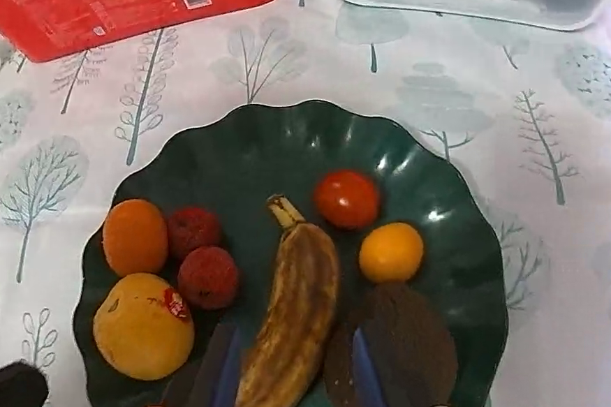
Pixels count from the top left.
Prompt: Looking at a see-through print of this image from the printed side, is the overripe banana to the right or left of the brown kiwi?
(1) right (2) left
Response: (2)

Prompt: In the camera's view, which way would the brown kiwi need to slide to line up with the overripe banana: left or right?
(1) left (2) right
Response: (1)

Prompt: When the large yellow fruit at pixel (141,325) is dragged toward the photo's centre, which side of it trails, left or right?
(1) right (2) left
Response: (2)

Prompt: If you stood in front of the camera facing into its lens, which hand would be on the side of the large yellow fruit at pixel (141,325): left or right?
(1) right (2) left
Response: (1)

